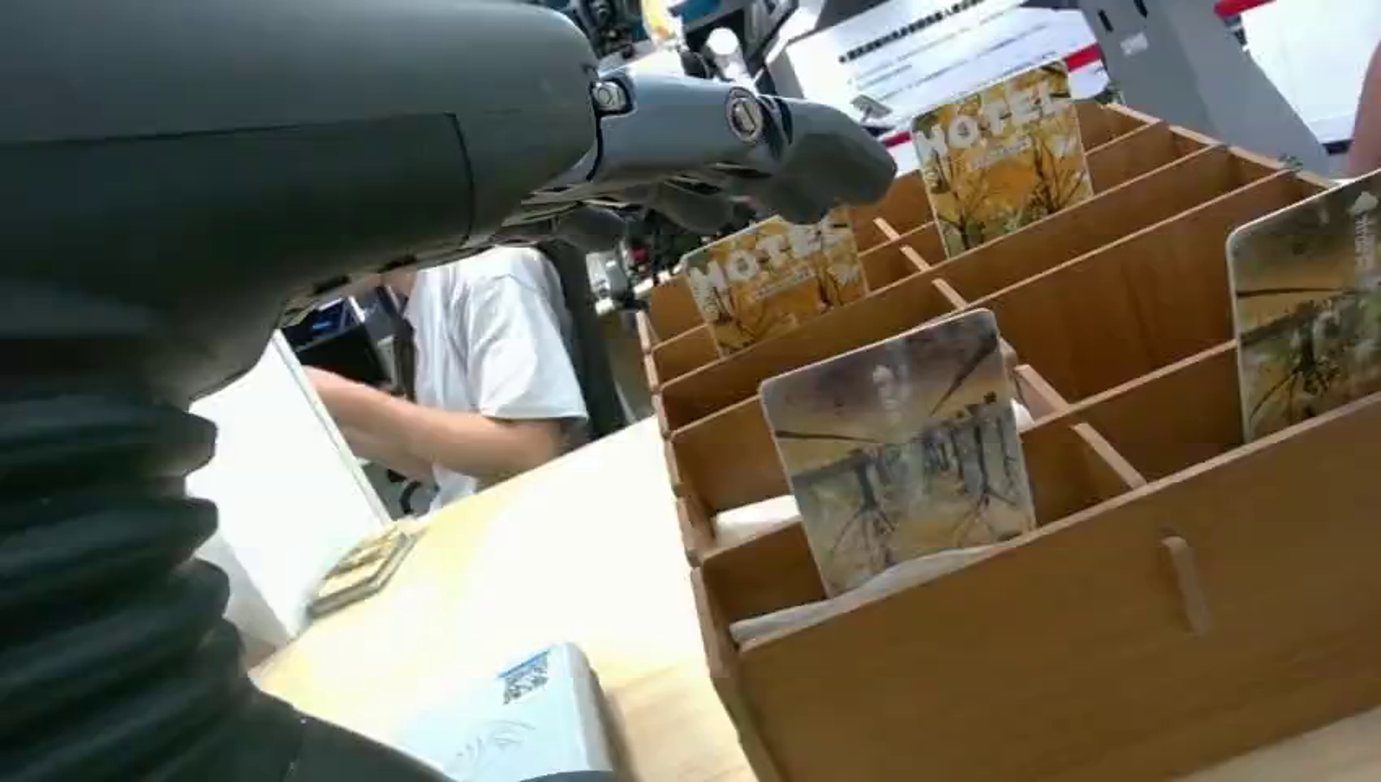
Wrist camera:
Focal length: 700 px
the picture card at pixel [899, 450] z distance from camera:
15.0 centimeters.
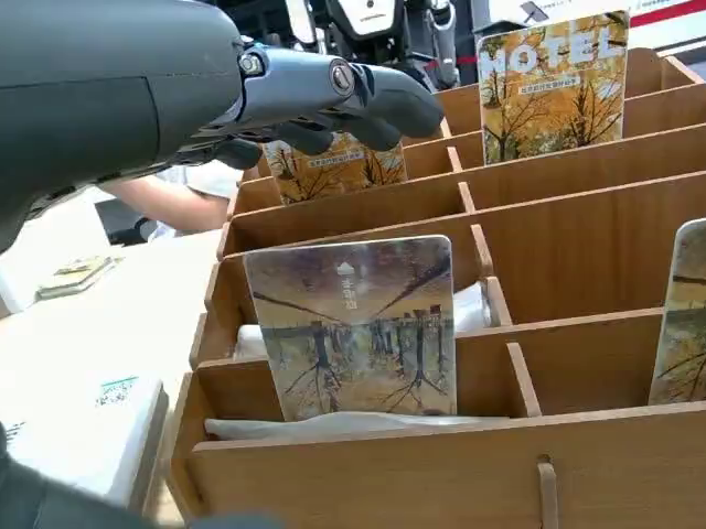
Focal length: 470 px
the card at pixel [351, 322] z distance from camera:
12.1 centimeters.
